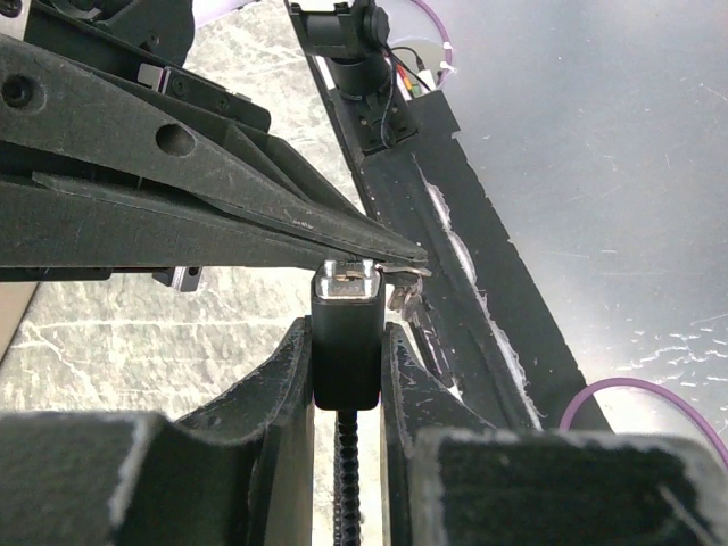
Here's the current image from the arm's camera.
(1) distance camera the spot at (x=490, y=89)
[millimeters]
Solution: 567 mm
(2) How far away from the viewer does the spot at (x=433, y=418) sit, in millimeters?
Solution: 79 mm
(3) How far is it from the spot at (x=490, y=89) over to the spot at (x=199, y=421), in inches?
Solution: 23 in
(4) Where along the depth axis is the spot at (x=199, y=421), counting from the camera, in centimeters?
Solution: 8 cm
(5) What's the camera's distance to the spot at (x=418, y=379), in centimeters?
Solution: 10 cm
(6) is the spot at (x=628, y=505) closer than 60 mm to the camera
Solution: Yes
